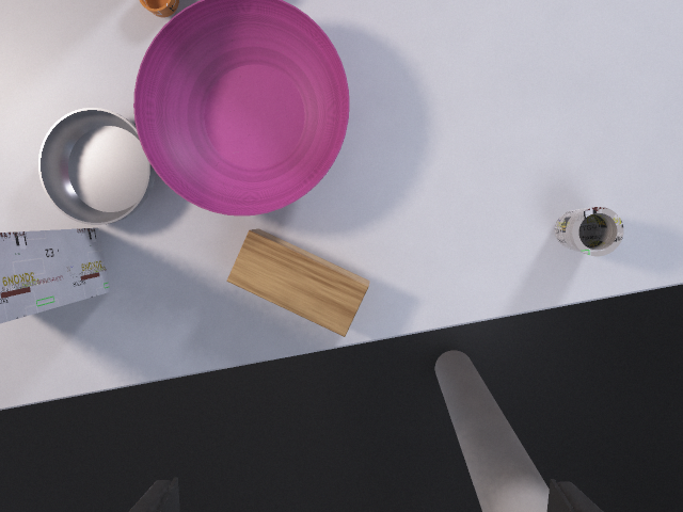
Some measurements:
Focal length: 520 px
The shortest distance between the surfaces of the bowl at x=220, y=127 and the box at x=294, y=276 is 1.5 centimetres.
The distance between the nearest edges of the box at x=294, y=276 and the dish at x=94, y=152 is 9.7 centimetres.
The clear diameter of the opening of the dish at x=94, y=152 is 9.7 centimetres.
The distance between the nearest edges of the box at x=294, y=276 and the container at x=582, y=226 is 16.4 centimetres.
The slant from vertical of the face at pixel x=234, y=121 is 90°.
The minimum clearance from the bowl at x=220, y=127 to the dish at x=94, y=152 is 1.3 centimetres.
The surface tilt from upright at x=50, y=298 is 0°.
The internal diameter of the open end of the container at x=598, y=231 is 2.9 centimetres.
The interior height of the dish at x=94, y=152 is 2.5 centimetres.
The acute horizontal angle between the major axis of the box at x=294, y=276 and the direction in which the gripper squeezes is 24°.
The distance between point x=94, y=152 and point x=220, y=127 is 12.0 centimetres.
